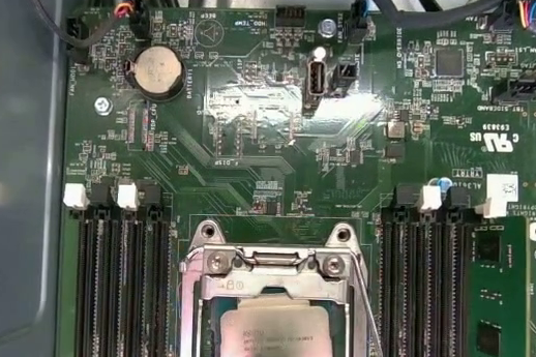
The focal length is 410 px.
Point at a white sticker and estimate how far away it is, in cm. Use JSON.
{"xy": [502, 184], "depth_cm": 17.0}
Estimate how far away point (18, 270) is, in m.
0.147
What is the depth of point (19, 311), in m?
0.148
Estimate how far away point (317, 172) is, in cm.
17.1
